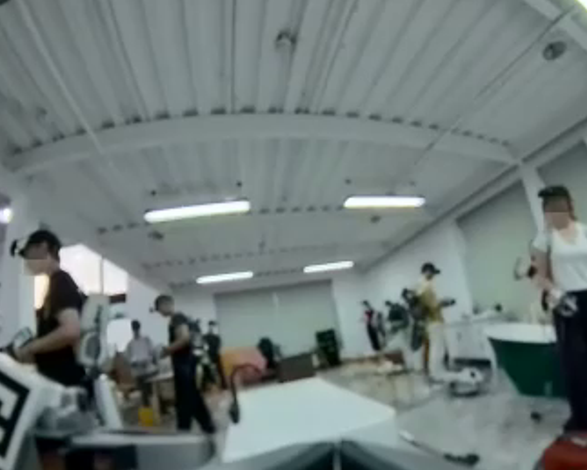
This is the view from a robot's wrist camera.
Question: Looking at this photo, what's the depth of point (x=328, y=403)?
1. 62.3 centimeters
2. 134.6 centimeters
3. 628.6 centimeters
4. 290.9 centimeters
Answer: 2.

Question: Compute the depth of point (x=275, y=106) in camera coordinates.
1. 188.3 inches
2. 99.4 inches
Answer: 2.

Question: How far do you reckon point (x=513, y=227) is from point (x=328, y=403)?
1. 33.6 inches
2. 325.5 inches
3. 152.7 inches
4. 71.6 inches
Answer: 3.

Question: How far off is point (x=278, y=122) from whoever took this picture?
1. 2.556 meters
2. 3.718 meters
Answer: 1.

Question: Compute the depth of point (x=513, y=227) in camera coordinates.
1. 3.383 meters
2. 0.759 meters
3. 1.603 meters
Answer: 1.

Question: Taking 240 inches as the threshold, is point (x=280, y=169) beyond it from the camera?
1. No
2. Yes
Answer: 1.

